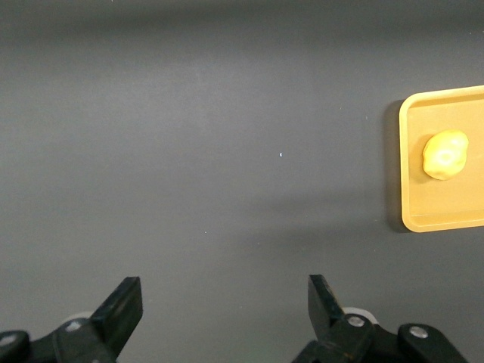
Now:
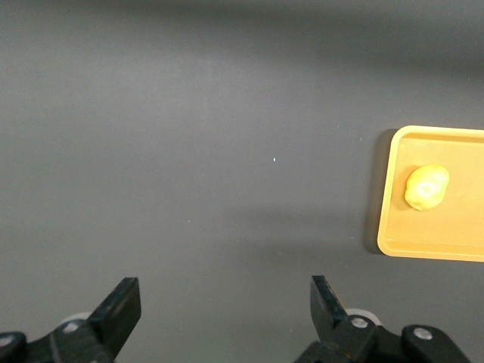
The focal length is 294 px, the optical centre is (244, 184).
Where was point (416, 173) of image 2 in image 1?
[431, 142]
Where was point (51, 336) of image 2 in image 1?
on the gripper
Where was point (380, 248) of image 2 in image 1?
[406, 226]
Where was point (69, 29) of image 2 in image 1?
[52, 62]
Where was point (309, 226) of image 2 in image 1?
[329, 216]
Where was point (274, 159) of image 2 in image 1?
[281, 154]
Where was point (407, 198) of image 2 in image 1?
[426, 169]
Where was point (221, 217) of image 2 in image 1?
[237, 222]
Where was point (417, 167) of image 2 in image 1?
[432, 135]
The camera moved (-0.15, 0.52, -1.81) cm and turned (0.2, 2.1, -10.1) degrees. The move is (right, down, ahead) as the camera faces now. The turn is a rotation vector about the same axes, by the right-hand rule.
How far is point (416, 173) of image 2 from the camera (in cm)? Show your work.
Match in image 1: (431, 142)
Lens distortion: small
Without the rotation = (431, 142) rotated by (-0.2, -2.1, 10.1) degrees = (420, 176)
Shift in x = 420 - 416 = 4 px, too small to triangulate
Depth by eye ≈ 57.1 cm
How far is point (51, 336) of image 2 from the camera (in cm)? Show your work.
Match in image 1: it moves with the camera, so can't triangulate
Depth by eye ≈ 10.1 cm
